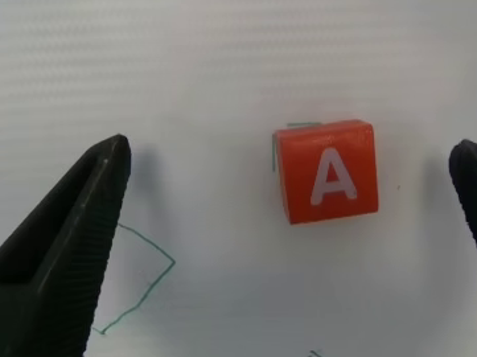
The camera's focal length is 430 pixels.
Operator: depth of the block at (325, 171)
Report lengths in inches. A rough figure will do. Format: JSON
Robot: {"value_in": 5}
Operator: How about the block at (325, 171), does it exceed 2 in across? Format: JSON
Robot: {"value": false}
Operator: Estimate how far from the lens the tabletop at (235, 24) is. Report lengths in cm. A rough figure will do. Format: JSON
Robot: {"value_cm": 14}
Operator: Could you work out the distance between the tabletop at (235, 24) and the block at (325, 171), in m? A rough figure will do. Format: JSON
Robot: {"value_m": 0.06}
